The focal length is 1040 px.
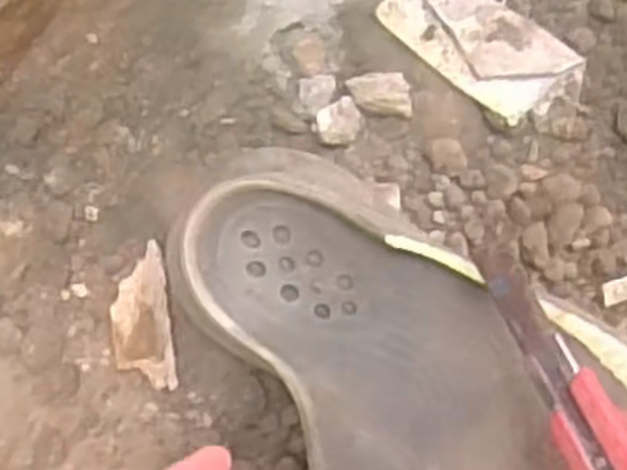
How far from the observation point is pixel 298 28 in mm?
488

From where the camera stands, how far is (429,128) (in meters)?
0.49

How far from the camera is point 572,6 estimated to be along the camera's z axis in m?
0.49

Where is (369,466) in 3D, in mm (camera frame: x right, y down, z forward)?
(24, 96, 433)

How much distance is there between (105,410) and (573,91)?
0.27m

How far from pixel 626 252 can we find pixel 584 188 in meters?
0.04

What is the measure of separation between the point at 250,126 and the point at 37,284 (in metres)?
0.12

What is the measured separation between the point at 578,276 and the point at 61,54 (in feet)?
0.87

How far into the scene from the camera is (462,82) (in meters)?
0.48

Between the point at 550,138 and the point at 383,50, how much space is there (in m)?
0.09

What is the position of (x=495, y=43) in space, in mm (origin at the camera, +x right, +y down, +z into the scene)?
(85, -90, 480)

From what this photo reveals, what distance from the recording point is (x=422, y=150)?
0.49 meters

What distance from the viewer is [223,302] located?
0.45 m

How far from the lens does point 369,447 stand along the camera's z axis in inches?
17.09

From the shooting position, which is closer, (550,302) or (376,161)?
(550,302)

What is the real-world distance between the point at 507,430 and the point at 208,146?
190mm

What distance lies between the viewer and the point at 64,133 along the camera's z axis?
1.603 feet

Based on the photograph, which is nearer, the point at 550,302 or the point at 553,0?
the point at 550,302

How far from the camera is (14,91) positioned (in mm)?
488

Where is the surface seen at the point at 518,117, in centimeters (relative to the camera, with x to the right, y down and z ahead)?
(9.6, -5.5, 47.8)
